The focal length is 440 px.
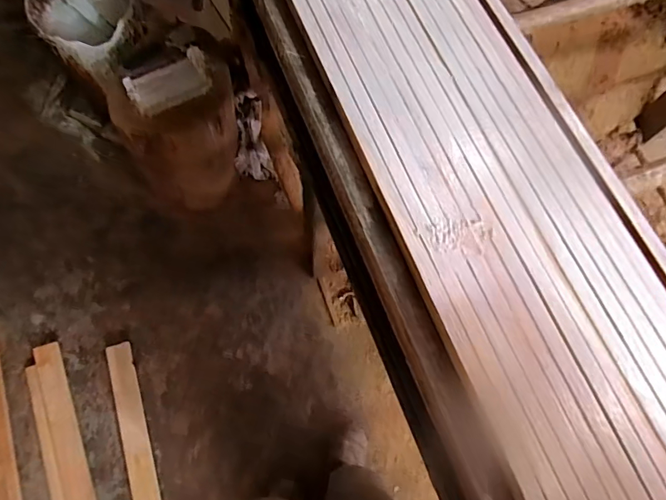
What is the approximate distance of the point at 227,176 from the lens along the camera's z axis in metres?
1.377

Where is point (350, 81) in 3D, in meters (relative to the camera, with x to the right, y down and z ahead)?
(0.021, -0.218, 0.574)

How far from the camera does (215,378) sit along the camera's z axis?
127.1 cm

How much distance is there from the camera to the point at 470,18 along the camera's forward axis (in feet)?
2.041

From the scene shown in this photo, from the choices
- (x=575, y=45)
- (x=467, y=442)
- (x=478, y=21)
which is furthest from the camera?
(x=575, y=45)

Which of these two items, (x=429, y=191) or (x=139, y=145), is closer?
(x=429, y=191)

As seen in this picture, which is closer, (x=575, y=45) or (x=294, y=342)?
(x=575, y=45)

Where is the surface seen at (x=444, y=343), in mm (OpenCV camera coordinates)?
(119, 101, 481)

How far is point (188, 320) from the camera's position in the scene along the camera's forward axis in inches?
52.52

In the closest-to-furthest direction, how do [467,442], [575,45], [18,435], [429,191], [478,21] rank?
[467,442] < [429,191] < [478,21] < [575,45] < [18,435]

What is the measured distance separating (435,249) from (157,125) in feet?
2.945

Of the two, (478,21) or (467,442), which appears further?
(478,21)

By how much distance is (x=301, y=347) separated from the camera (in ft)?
4.310

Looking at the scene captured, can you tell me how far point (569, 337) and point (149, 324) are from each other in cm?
116.6

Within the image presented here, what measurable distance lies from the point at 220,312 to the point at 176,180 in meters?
0.417

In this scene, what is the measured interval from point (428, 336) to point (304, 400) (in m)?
0.857

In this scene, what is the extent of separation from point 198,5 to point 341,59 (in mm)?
1583

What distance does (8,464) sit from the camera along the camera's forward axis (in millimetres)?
1147

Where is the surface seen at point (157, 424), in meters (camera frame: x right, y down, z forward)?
(-0.489, 0.486, 1.218)

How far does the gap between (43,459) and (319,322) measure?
834 millimetres

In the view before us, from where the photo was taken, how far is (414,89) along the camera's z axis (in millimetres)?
578

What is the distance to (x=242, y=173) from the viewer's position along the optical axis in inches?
56.37

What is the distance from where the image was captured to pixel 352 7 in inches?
24.48
